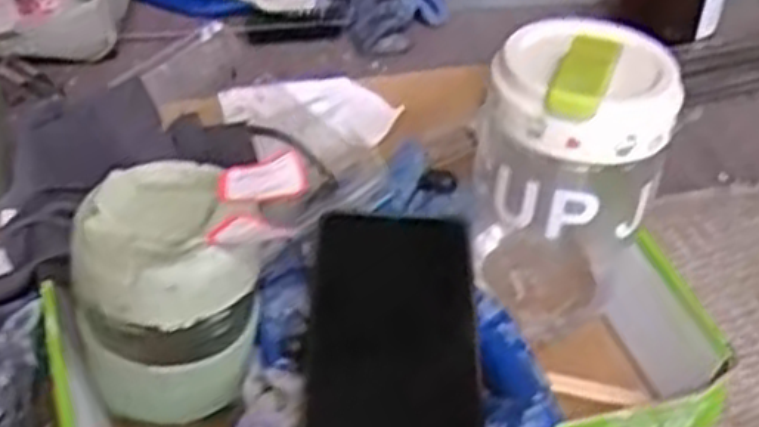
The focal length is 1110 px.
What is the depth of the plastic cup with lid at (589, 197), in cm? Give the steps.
Edge pixels: (624, 24), (529, 338)
Physical size ≈ 16.0 cm
Size in pixels = sqrt((624 - 529)^2 + (338 - 24)^2) = 328 px
Distance from the camera = focal length * physical size / size in pixels = 1110 * 16.0 / 328 = 54.1 cm
